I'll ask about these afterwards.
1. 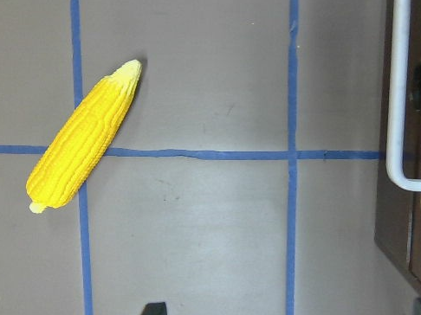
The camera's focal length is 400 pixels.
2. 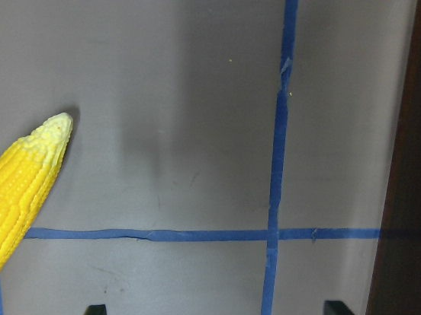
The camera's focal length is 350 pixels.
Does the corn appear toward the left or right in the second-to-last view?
Left

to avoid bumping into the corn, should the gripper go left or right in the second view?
Right

